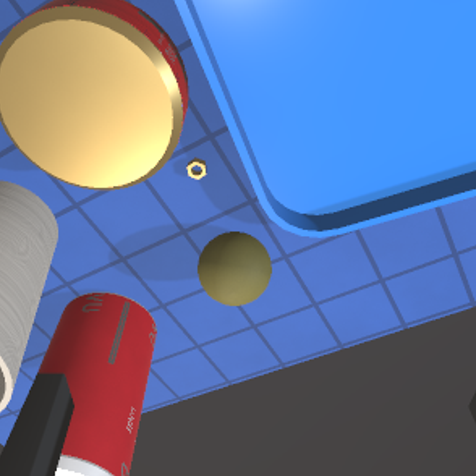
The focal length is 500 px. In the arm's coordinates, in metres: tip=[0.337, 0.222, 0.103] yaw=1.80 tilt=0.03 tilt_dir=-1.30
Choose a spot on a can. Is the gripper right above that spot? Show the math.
Can: at (91, 91)
Spot straight below the gripper: (260, 119)
Gap right in the image ≈ -0.074 m
Gap up in the image ≈ 0.025 m
Image right, in the arm's axes = (cos(yaw), sin(yaw)) = (cos(1.80), sin(1.80)) = (-0.227, 0.974)
Image up, in the arm's axes = (-sin(yaw), cos(yaw)) = (-0.974, -0.227)
Move = gap right × image right + gap up × image up = -0.074 × (-0.227, 0.974) + 0.025 × (-0.974, -0.227) = (-0.008, -0.078) m
New position = tip + move = (0.337, 0.222) + (-0.008, -0.078) = (0.329, 0.144) m
Distance to move = √((-0.008)² + (-0.078)²) = 0.078 m
Lined up (within 0.02 m)? 0.078 ≥ 0.02, so no
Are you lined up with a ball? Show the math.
Ball: at (233, 269)
Spot straight below the gripper: (260, 119)
Gap right in the image ≈ -0.012 m
Gap up in the image ≈ -0.070 m
Image right, in the arm's axes = (cos(yaw), sin(yaw)) = (cos(1.80), sin(1.80)) = (-0.227, 0.974)
Image up, in the arm's axes = (-sin(yaw), cos(yaw)) = (-0.974, -0.227)
Move = gap right × image right + gap up × image up = -0.012 × (-0.227, 0.974) + (-0.070) × (-0.974, -0.227) = (0.071, 0.004) m
New position = tip + move = (0.337, 0.222) + (0.071, 0.004) = (0.408, 0.226) m
Distance to move = √(0.071² + 0.004²) = 0.071 m
Lined up (within 0.02 m)? 0.071 ≥ 0.02, so no
